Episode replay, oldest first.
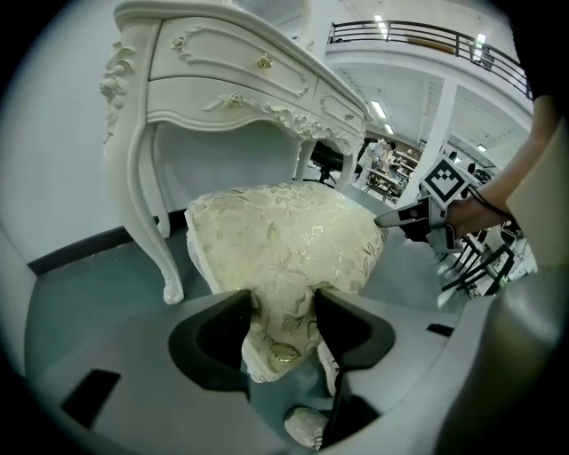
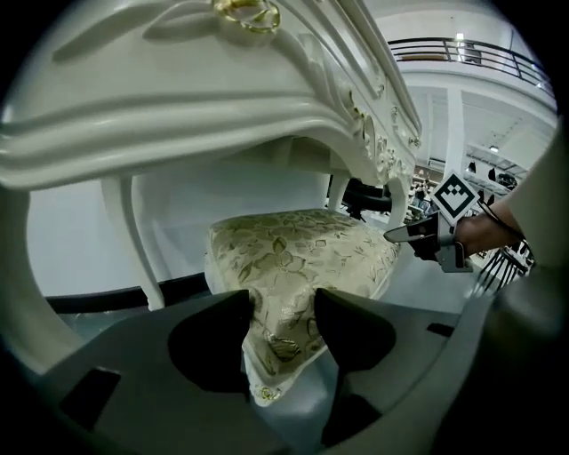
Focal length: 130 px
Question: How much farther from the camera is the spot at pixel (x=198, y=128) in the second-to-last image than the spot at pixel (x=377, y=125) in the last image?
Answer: 1.6 in

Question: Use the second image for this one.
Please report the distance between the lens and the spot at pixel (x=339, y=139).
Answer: 3.9 in

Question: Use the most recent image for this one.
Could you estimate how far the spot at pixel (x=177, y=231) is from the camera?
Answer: 15.6 in

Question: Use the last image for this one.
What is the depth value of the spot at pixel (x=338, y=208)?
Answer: 30.3 in

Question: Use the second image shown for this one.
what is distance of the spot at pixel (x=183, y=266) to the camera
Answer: 17.6 in

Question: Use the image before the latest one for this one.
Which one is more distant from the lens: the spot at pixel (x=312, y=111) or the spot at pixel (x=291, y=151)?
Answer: the spot at pixel (x=291, y=151)

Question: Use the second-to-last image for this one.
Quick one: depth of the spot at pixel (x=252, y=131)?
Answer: 25.2 in

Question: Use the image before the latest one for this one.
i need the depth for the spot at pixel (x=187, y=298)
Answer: 15.8 in

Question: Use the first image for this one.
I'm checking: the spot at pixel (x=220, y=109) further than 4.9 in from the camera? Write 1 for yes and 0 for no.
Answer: 1

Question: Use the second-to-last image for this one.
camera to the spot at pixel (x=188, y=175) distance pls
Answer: 22.2 in

